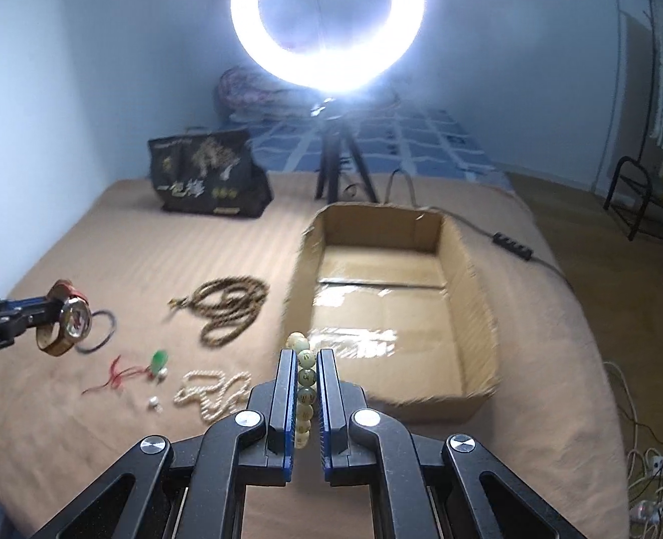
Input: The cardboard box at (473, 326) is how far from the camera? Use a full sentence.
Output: The camera is separated from the cardboard box at (473, 326) by 10.6 inches.
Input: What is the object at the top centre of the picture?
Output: It is a lit ring light on a tripod stand.
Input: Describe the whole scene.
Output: A bed-like surface covered with a tan cloth holds an open cardboard box, a dark bag, a coiled brown rope-like item and several pieces of jewelry. A gripper in the foreground has a string of pale beads between its jaws, and another gripper at the left holds a watch. A bright ring light shines at the back, with blue patterned bedding behind it and cables on the floor to the right.
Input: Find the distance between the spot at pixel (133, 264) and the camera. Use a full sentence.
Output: Measured from the camera, the spot at pixel (133, 264) is 16.5 inches away.
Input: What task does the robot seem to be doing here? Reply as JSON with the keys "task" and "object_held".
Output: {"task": "picking up jewelry and accessories, probably to put them in the box", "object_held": "beaded bracelet"}
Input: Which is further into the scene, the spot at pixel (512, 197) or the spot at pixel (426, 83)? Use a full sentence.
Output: Comparing the spot at pixel (512, 197) with the spot at pixel (426, 83), the object at greater depth is the spot at pixel (426, 83).
